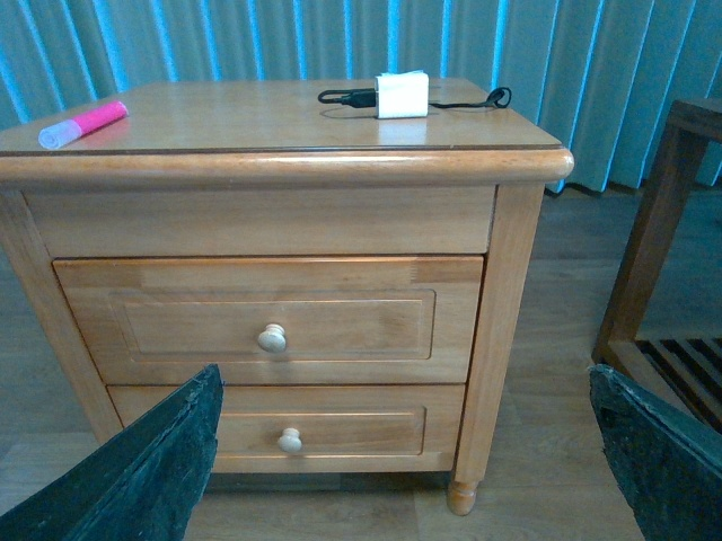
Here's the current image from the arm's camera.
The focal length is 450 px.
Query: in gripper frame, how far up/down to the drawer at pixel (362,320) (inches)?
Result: In gripper coordinates, the vertical correction needed to align with the drawer at pixel (362,320) is 6.8 in down.
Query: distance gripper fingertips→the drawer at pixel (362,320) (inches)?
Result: 12.3 in from the fingertips.
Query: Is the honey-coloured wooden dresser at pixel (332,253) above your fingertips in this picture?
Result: Yes.
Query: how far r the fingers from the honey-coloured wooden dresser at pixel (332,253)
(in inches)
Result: Distance is 11.1 in.
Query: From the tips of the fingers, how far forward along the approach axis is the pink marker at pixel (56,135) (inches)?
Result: Roughly 10.5 in ahead of the tips.
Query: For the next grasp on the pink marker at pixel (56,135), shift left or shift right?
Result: That's left.
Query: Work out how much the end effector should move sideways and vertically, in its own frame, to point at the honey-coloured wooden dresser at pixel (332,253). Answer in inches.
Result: Go 1.3 in to the left and 4.0 in down.
